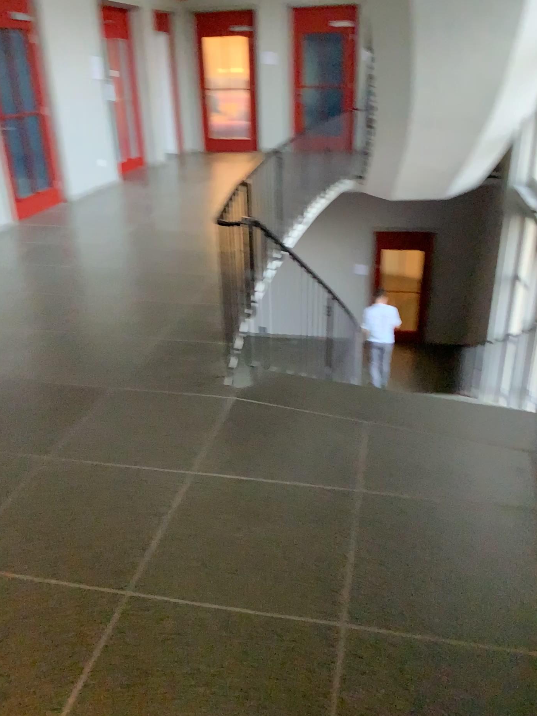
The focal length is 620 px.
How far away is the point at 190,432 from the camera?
2.98m

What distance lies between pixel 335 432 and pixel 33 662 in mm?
1612

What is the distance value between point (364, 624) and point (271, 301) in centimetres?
299

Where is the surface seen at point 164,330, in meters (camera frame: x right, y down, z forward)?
(-0.69, -0.18, 4.11)

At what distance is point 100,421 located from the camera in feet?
10.1

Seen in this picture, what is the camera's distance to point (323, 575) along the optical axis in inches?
83.7

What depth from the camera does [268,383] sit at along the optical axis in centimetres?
340

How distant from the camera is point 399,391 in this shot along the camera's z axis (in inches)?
133

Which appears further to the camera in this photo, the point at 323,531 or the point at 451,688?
the point at 323,531

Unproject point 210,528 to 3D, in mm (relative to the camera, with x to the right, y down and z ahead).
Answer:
(-221, 649, 2361)

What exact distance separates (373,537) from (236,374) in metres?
1.49

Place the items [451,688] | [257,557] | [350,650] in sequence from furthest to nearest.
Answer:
[257,557], [350,650], [451,688]

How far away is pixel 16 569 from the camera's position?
2.18 m

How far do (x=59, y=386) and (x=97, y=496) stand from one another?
1079 mm

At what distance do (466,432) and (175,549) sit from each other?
1477mm

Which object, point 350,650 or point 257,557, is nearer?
point 350,650

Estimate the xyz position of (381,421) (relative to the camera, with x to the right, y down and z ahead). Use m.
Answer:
(0.56, 0.31, 3.05)

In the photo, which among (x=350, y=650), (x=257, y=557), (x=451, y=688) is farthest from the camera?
(x=257, y=557)

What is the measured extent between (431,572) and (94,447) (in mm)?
1591

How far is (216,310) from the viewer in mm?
4371

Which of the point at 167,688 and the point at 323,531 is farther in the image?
the point at 323,531

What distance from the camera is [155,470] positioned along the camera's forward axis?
271 centimetres

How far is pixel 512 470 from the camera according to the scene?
2.65 meters
